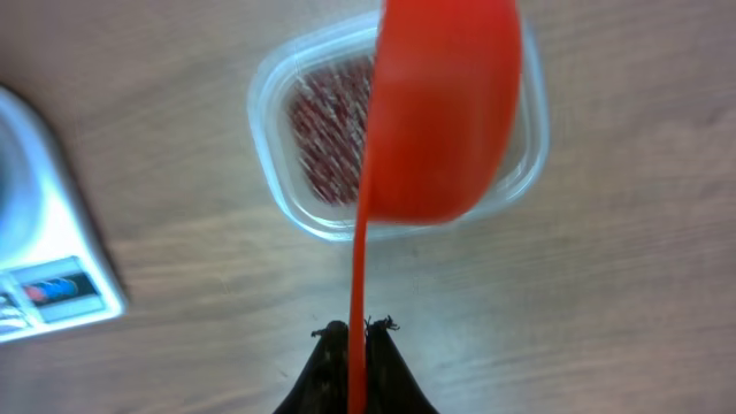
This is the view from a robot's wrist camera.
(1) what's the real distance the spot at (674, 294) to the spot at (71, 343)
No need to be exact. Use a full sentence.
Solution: As the crow flies, the spot at (674, 294) to the spot at (71, 343) is 52 centimetres.
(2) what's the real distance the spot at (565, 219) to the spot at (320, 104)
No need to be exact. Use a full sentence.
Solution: As the crow flies, the spot at (565, 219) to the spot at (320, 104) is 20 centimetres.
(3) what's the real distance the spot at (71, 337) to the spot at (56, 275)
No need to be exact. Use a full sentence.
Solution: As the crow flies, the spot at (71, 337) to the spot at (56, 275) is 8 centimetres.
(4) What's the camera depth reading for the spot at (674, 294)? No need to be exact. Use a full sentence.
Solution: The z-distance from the camera to the spot at (674, 294) is 29 centimetres.
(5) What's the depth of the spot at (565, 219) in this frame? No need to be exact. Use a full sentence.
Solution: The estimated depth of the spot at (565, 219) from the camera is 28 centimetres.
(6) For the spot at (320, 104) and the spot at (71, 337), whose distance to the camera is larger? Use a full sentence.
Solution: When the spot at (320, 104) and the spot at (71, 337) are compared by camera distance, the farther is the spot at (71, 337).
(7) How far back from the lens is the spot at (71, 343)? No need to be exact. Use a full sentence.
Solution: The distance from the camera to the spot at (71, 343) is 34 centimetres.
